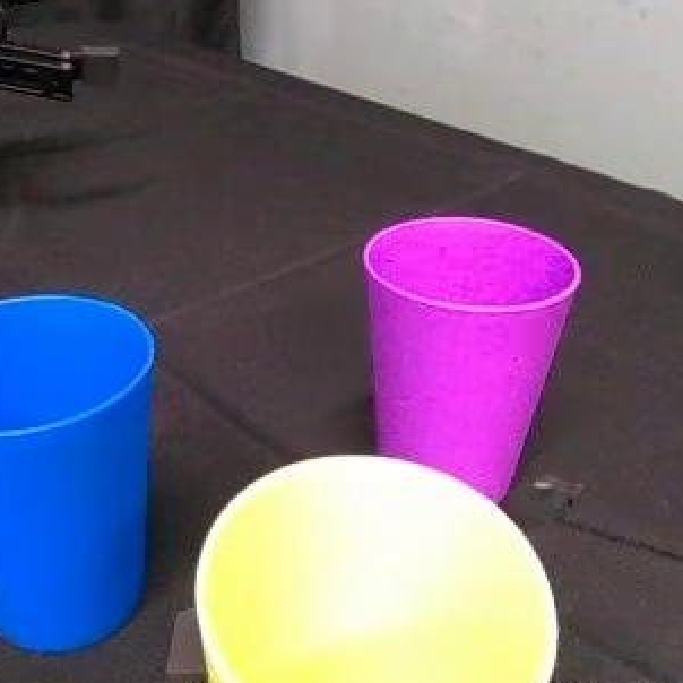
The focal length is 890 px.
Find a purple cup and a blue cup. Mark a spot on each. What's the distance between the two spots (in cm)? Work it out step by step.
Purple cup: at (469, 286), depth ≈ 30.4 cm
Blue cup: at (16, 399), depth ≈ 25.3 cm
Offset across the image ≈ 14.3 cm
Depth offset = 30.4 − 25.3 = 5.1 cm
Straight-line distance = √(offset across the image² + depth offset²) = √(14.3² + 5.1²) = 15.2 cm
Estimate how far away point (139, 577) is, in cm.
24.9
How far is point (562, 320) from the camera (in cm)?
25.3
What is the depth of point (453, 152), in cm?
59.1
